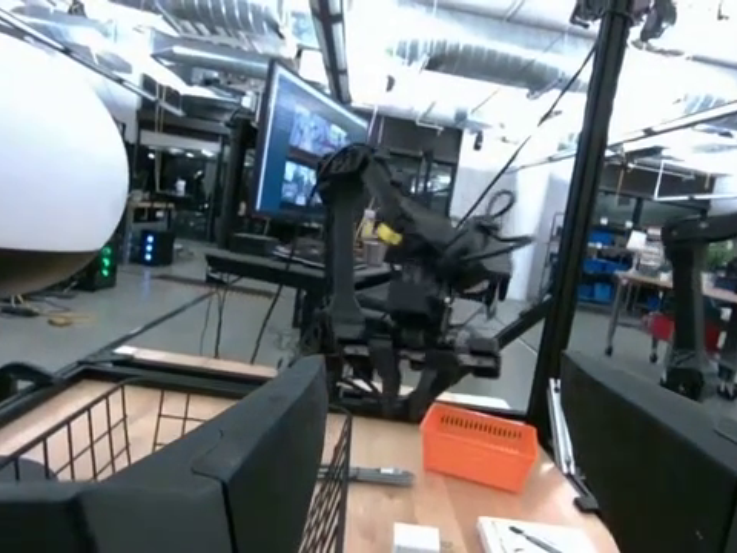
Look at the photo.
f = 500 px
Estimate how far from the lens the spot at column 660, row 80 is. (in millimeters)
3905

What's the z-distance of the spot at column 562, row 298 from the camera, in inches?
30.3

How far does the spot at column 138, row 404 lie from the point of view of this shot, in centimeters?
70.6

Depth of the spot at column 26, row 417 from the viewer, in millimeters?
623

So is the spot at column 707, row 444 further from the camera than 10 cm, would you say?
no

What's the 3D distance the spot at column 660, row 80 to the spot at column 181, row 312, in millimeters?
4379

